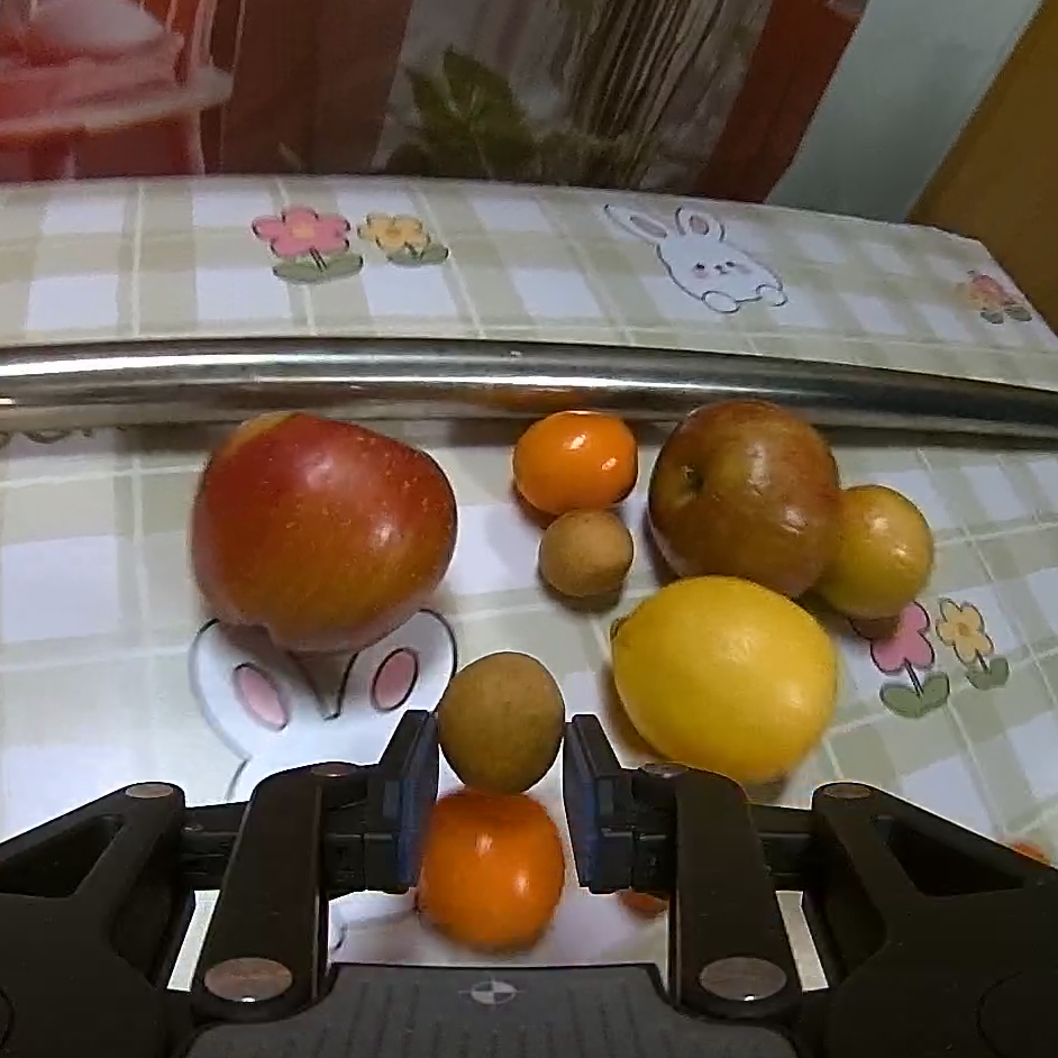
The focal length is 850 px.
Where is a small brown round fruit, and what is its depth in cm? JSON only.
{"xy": [501, 723], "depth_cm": 13.8}
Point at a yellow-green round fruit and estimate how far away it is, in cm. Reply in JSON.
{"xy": [877, 552], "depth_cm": 25.1}
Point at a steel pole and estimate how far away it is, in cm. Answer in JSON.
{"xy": [400, 381], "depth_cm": 25.6}
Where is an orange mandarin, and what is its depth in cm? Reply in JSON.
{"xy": [490, 869], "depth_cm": 17.3}
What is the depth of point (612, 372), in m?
0.278
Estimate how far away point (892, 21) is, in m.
0.798
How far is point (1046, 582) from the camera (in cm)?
32.3
